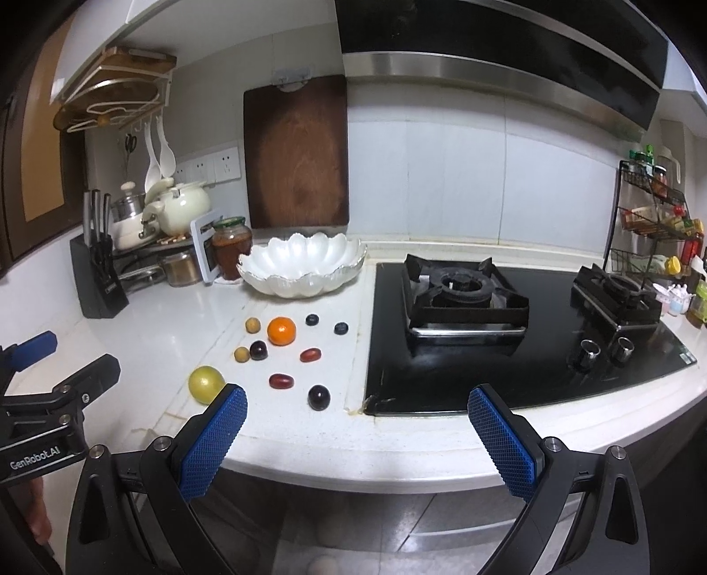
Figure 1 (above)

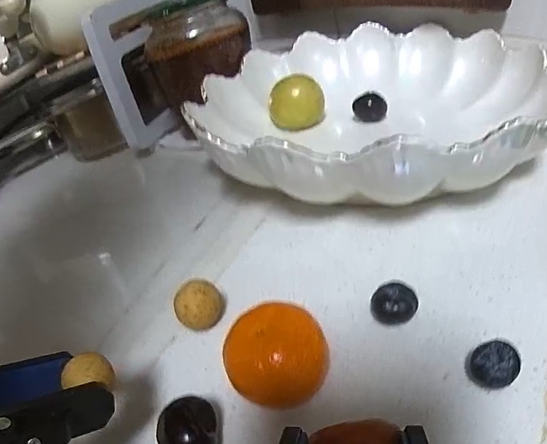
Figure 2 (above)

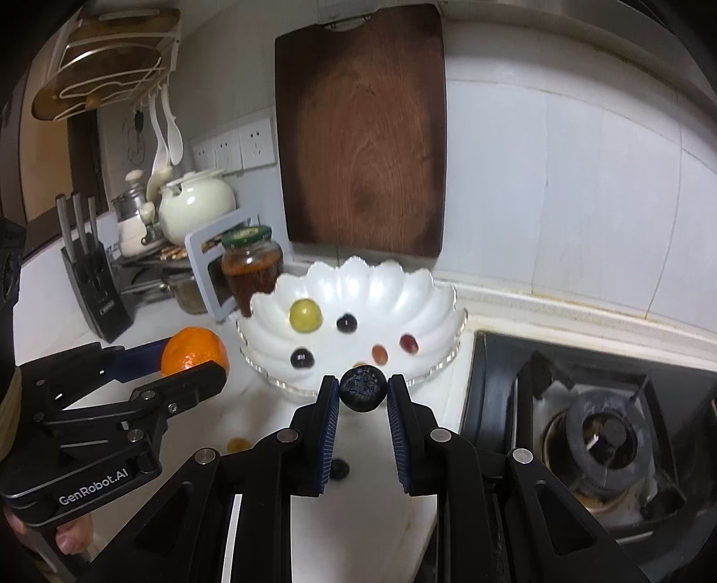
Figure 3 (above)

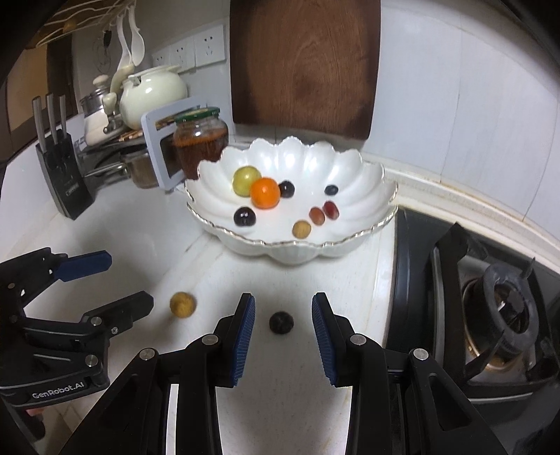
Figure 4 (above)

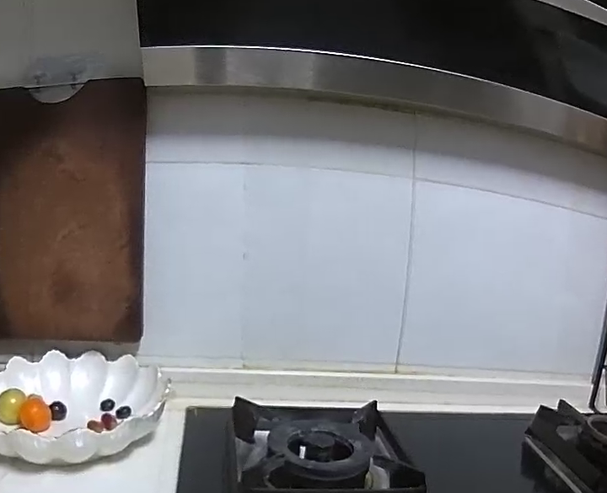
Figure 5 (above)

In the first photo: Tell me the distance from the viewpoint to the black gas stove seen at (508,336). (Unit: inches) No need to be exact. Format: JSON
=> {"answer_in": 15}
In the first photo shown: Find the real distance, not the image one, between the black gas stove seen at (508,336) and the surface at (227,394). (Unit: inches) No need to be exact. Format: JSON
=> {"answer_in": 16}
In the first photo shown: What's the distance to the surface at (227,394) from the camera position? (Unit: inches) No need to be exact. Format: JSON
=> {"answer_in": 4}
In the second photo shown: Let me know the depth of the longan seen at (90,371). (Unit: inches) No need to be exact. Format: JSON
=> {"answer_in": 6}
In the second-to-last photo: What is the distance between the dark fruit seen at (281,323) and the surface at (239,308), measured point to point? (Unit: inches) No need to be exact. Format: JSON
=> {"answer_in": 4}
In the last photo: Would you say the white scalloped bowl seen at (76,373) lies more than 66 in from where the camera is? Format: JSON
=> {"answer": false}
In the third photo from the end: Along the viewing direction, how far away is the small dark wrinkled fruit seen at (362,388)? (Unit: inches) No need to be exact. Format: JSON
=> {"answer_in": 5}
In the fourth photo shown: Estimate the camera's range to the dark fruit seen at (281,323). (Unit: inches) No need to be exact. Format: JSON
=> {"answer_in": 7}
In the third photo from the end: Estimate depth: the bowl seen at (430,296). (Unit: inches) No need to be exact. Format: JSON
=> {"answer_in": 16}
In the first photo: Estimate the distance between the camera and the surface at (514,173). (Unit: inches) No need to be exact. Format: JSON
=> {"answer_in": 22}
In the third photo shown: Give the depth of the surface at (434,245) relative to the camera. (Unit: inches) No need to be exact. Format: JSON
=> {"answer_in": 15}
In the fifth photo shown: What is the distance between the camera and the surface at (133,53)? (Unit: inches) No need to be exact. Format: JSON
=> {"answer_in": 28}
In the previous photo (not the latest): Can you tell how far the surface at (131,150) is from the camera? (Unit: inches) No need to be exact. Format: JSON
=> {"answer_in": 13}
